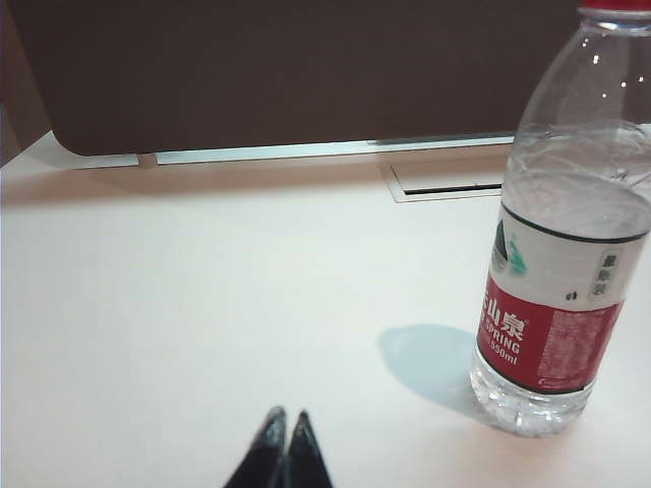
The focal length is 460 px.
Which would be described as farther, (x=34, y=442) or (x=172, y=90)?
(x=172, y=90)

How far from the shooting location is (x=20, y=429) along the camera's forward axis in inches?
10.65

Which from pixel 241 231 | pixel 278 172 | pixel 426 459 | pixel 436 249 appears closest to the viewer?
pixel 426 459

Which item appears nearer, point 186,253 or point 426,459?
point 426,459

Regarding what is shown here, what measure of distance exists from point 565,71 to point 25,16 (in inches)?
22.10

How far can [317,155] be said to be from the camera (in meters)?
0.634

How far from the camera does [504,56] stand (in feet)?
1.865

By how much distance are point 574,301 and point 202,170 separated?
1.644ft

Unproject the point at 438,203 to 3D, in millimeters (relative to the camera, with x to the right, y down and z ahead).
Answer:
(113, -45, 499)

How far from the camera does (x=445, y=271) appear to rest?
0.392m

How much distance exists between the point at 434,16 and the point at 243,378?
1.500 feet

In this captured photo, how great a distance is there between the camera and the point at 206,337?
33.3 centimetres

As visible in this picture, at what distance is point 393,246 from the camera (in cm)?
42.9

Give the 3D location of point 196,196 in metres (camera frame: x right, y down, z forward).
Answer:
(-0.159, -0.056, 0.534)

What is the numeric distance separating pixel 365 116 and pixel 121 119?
1.002 feet

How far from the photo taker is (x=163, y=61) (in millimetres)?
539

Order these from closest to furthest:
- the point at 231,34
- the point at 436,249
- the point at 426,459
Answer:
the point at 426,459, the point at 436,249, the point at 231,34

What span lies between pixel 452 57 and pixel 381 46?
88mm

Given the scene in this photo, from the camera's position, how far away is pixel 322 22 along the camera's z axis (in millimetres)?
529

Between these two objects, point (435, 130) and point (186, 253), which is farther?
point (435, 130)

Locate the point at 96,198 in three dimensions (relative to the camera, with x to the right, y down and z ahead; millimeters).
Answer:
(-276, -54, 538)

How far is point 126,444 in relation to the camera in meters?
0.260

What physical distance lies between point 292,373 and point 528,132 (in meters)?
0.201
